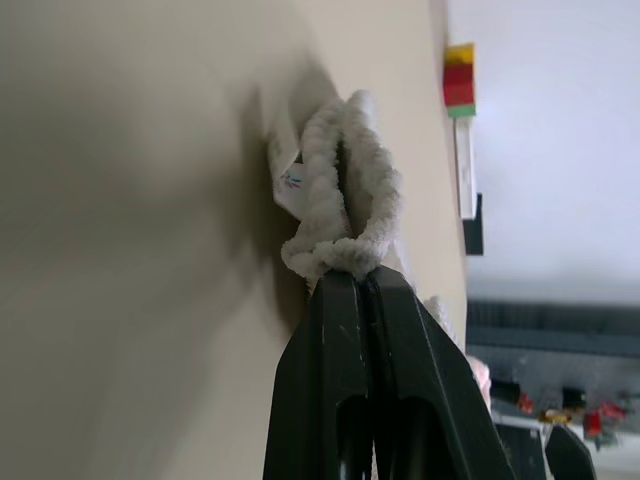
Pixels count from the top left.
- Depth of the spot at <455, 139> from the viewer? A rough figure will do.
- Its depth is about 0.66m.
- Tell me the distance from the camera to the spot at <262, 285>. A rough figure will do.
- Around 0.11m.
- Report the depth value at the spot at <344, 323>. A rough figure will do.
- The spot at <344, 323> sits about 0.07m away.
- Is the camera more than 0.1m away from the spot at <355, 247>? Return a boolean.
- False
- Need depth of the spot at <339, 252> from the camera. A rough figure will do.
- Depth: 0.08m.
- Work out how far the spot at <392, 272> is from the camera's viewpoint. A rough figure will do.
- It's about 0.08m away.
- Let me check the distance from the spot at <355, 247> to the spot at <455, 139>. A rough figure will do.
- Approximately 0.64m.
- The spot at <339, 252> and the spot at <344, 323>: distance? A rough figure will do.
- Just about 0.02m.
